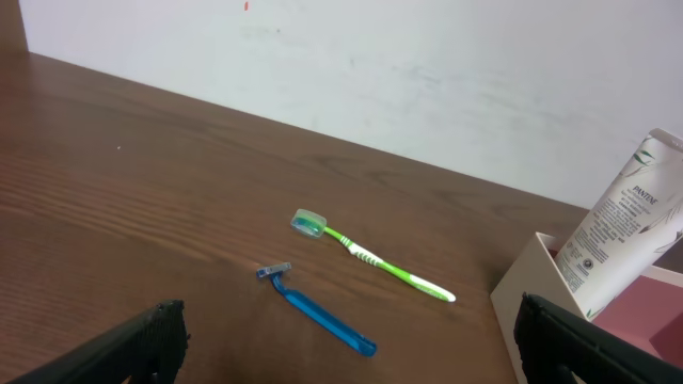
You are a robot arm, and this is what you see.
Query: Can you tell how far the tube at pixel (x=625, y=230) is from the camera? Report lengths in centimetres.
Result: 23.8 centimetres
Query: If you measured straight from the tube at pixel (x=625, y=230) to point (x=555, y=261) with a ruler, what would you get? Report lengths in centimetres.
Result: 6.2 centimetres
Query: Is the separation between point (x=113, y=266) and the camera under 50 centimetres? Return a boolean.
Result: true
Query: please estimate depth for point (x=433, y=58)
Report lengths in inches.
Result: 21.0 inches
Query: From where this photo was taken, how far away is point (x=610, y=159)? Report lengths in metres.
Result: 0.600 metres
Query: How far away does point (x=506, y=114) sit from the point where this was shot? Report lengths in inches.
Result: 22.5 inches
